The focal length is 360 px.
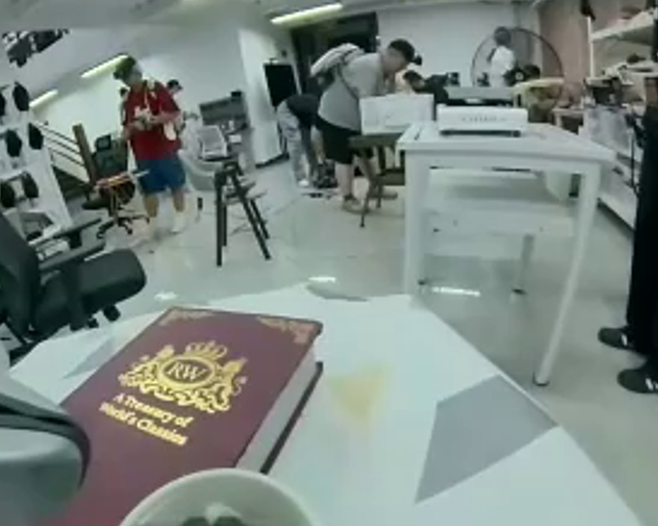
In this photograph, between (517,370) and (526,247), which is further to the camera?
(526,247)

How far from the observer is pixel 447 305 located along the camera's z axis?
1794mm

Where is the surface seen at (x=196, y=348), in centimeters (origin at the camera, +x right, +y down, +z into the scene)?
(-9.3, 6.0, 24.3)

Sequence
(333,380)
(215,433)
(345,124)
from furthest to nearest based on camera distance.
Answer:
(345,124)
(333,380)
(215,433)

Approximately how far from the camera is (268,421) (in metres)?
0.18

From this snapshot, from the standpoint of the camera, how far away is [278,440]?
0.21 metres

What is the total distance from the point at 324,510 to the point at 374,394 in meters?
0.10

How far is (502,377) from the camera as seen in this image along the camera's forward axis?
266 mm

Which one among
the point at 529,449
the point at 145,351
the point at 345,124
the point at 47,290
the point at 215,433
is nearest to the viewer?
the point at 215,433

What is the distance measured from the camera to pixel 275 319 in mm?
269

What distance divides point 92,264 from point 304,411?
1447 millimetres

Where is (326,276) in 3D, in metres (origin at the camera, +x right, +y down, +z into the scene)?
(-0.012, 0.075, 2.162)

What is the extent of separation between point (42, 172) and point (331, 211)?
2813 mm

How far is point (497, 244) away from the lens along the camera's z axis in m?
2.43

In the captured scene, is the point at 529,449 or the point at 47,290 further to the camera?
the point at 47,290

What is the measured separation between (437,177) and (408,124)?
1109 mm

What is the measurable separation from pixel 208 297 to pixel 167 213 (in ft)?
6.65

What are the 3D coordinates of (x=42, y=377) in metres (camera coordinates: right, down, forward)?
(-0.297, 0.112, 0.288)

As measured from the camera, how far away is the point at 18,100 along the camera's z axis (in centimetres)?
252.2

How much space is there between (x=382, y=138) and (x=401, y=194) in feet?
4.01

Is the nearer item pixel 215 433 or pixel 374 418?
pixel 215 433

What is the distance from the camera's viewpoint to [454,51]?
5352 millimetres

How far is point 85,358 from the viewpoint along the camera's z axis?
31.4cm
